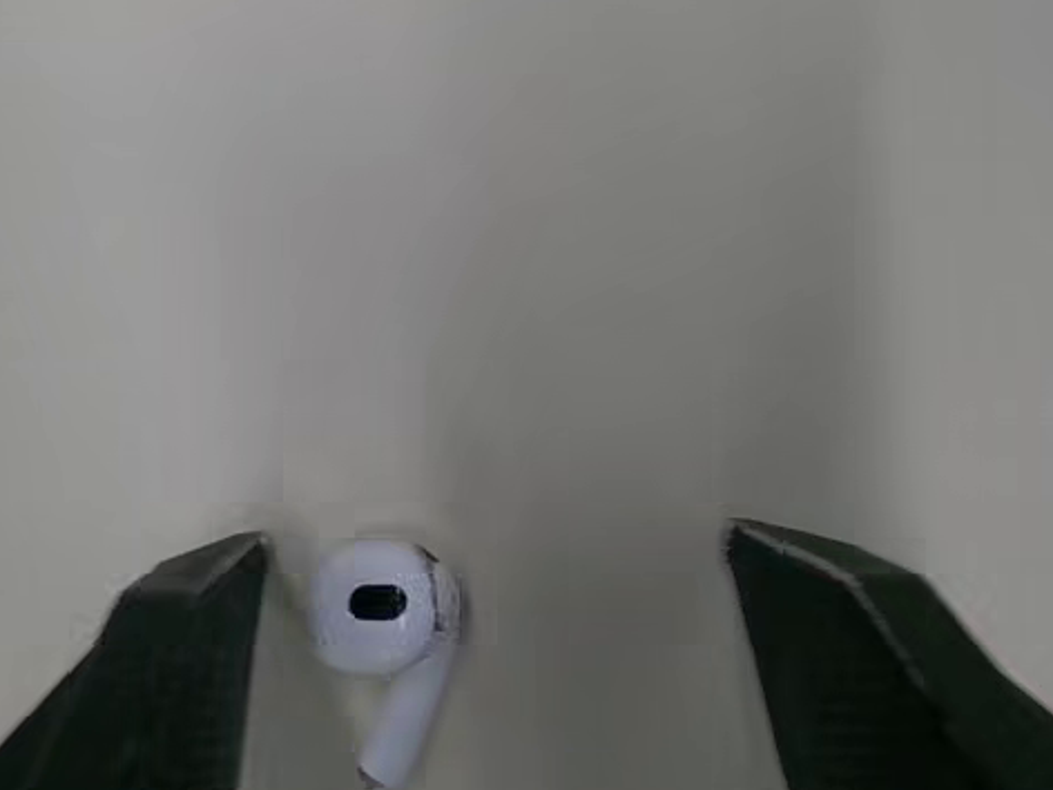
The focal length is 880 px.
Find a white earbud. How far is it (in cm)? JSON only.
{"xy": [384, 599], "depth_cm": 9.9}
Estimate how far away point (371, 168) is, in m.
0.10
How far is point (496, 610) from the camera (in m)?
0.10
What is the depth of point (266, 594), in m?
0.10
